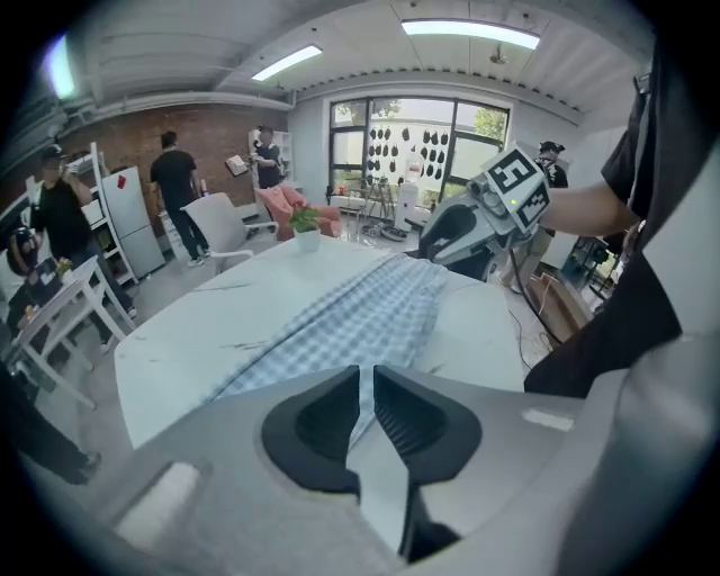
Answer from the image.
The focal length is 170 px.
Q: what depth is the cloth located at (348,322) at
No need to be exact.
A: 0.29 m
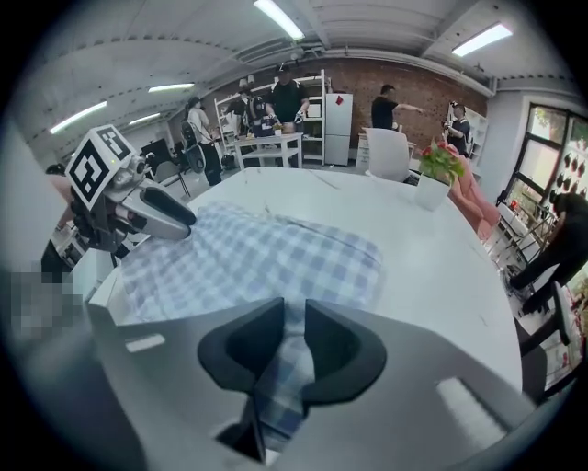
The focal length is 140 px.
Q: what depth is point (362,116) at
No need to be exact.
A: 2.48 m
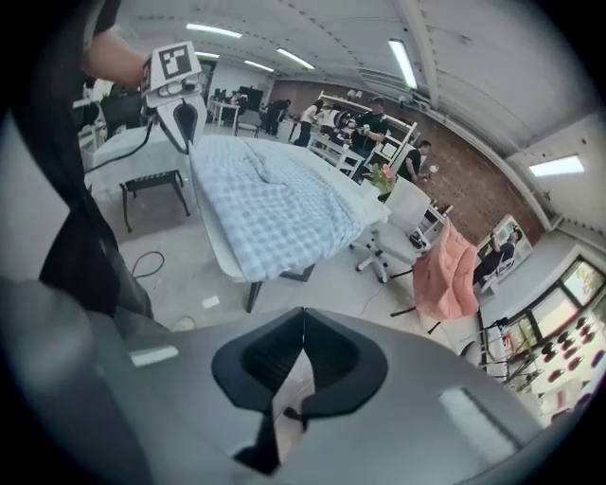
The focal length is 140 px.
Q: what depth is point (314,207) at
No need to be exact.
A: 0.33 m
